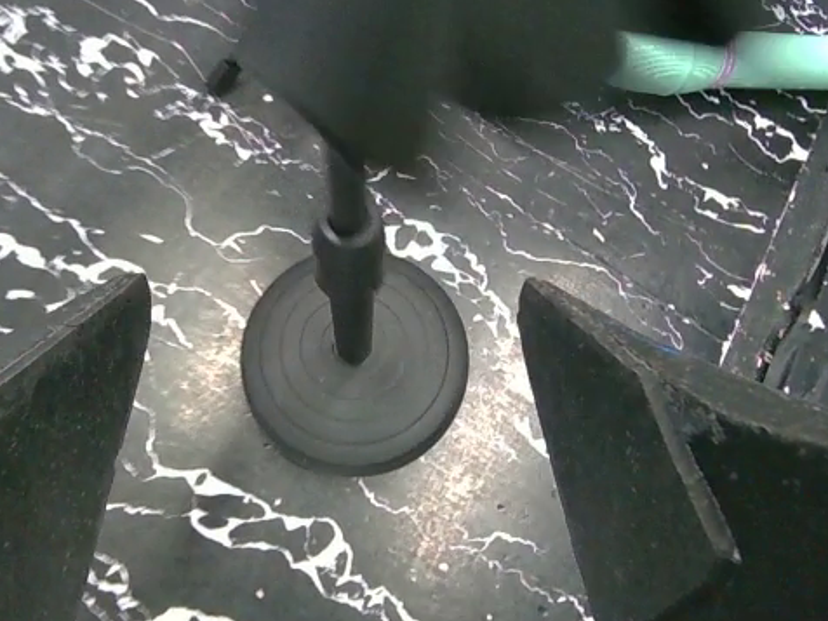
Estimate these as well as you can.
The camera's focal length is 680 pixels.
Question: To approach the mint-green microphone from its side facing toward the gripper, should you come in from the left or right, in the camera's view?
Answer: left

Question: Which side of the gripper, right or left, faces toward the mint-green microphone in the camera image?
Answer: right

